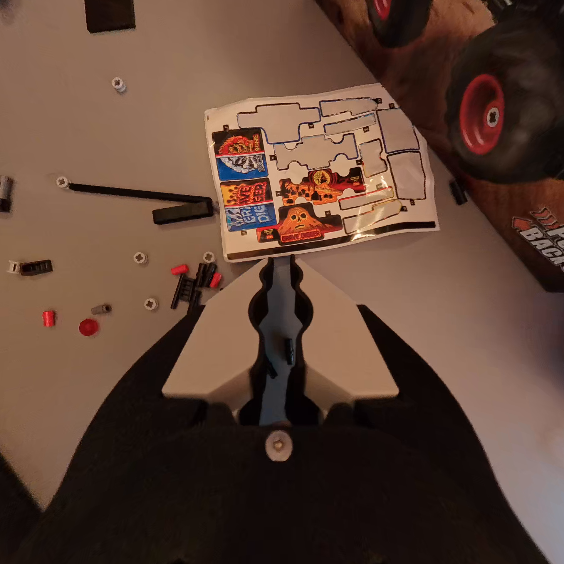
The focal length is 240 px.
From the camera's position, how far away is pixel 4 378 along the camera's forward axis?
0.514 ft

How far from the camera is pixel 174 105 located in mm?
163

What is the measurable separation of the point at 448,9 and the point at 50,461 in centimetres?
33.3

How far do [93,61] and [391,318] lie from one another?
270 millimetres

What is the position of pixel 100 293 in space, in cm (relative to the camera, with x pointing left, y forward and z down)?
(12.2, 15.9, 0.8)

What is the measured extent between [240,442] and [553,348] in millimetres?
211

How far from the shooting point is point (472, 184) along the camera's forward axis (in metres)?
0.15

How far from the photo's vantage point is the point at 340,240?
0.16 meters

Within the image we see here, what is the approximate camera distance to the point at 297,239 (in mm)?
157

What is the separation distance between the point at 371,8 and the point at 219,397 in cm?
21.0

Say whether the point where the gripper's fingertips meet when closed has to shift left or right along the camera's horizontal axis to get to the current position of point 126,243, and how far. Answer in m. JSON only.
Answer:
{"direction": "left", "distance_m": 0.105}

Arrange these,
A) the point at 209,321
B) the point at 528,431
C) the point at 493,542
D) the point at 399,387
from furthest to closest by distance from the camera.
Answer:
the point at 528,431
the point at 209,321
the point at 399,387
the point at 493,542

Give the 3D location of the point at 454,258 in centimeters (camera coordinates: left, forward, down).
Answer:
(-11.4, 15.6, -1.5)

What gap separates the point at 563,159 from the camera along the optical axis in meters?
0.10

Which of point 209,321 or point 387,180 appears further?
point 387,180

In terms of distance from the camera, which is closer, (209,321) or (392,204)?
(209,321)

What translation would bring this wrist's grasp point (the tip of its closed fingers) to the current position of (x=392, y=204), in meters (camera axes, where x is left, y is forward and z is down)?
(-0.072, 0.003, -0.036)

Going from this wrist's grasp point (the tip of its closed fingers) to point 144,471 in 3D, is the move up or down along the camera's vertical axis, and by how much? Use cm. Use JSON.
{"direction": "down", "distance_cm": 5.1}

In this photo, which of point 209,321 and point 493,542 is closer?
point 493,542

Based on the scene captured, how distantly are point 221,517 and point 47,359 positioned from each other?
0.19m

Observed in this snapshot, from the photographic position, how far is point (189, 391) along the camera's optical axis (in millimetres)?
64

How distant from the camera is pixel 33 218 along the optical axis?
0.16m

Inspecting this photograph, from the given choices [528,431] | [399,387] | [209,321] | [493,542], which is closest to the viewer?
[493,542]

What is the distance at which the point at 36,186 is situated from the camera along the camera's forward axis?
6.37 inches

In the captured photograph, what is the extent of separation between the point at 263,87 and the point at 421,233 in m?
0.15

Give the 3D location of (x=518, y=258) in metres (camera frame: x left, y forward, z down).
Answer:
(-0.155, 0.155, -0.015)

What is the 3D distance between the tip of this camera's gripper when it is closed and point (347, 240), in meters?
0.04
